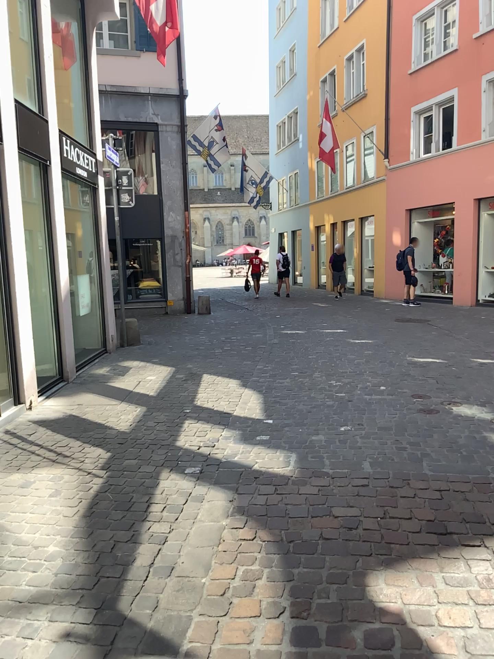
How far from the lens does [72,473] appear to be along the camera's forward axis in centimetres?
344

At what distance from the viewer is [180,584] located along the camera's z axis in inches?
89.6

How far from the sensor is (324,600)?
2.10m

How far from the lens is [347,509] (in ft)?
9.27

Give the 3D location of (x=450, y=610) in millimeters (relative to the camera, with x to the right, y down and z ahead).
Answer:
(738, 1031, 2006)

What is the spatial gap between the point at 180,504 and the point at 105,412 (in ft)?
6.74

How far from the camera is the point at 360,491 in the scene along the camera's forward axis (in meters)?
3.04

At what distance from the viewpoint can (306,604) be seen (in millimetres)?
2084

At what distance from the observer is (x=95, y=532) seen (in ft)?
8.85

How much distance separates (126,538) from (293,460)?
4.19ft

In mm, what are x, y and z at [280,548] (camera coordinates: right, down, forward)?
(147, 999, 2488)

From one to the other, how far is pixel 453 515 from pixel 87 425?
115 inches

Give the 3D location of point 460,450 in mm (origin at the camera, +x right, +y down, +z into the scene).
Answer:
(1401, 810, 3625)

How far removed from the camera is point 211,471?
3459mm

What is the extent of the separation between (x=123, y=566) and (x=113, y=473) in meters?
1.09

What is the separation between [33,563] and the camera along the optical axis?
2420 mm
